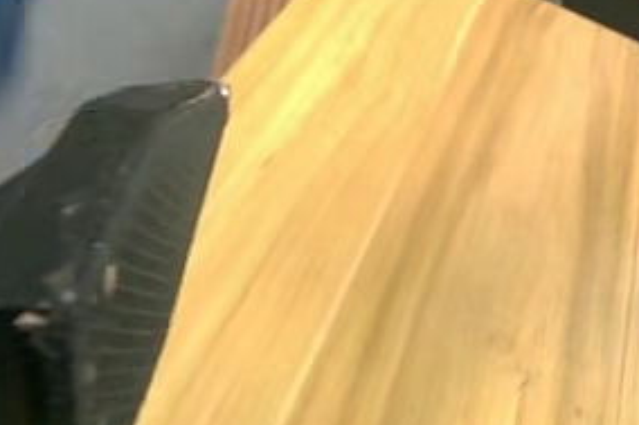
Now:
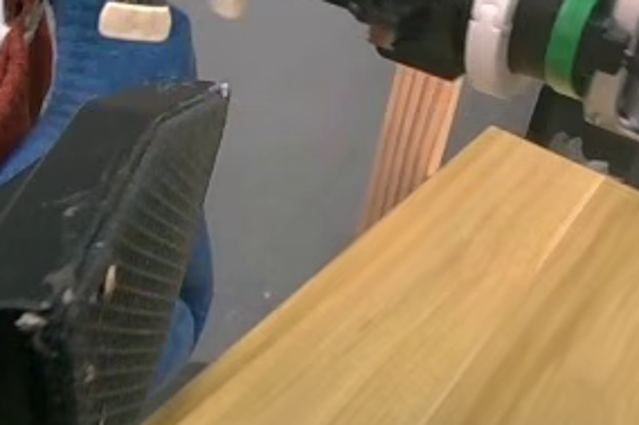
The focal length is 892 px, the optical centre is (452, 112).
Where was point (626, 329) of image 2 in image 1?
[542, 147]
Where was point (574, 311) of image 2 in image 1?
[487, 131]
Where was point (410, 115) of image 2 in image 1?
out of view
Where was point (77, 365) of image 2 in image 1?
on the gripper
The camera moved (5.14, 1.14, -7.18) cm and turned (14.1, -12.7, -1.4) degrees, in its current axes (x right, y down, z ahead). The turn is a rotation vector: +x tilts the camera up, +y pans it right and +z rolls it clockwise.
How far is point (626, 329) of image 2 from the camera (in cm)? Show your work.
Match in image 1: (542, 147)
Lens distortion: small
With the camera's turn undone = (542, 147) rotated by (-14.1, 12.7, 1.4) degrees = (756, 387)
Shift in x = 756 − 626 = 130 px
Pixels from centre = 756 − 452 = 304 px
Depth = (focal length × move right − pixels from centre × move ahead) / shift = (892 × 5.14 − 304 × (-7.18)) / 130 = (4584.88 − (-2182.72)) / 130 = 6767.6 / 130 = 52.1 cm
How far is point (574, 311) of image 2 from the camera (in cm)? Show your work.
Match in image 1: (487, 131)
Lens distortion: small
With the camera's turn undone = (487, 131) rotated by (-14.1, 12.7, 1.4) degrees = (693, 365)
Shift in x = 693 − 574 = 119 px
Pixels from centre = 693 − 452 = 241 px
Depth = (focal length × move right − pixels from centre × move ahead) / shift = (892 × 5.14 − 241 × (-7.18)) / 119 = (4584.88 − (-1730.38)) / 119 = 6315.26 / 119 = 53.1 cm
